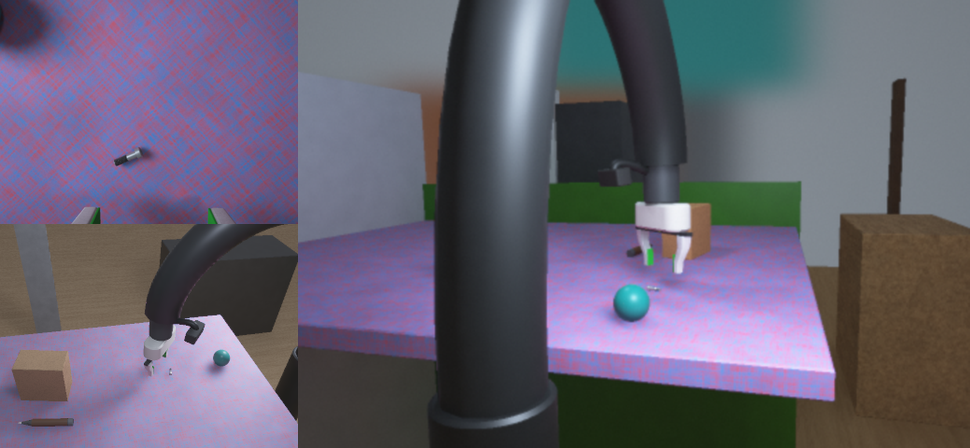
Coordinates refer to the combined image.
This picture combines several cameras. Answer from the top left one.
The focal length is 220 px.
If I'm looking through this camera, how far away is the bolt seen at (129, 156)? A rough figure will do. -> Around 147 millimetres
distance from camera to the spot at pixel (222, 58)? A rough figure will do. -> Around 143 millimetres
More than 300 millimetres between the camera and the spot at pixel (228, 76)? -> No
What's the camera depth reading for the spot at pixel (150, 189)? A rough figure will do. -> Around 155 millimetres
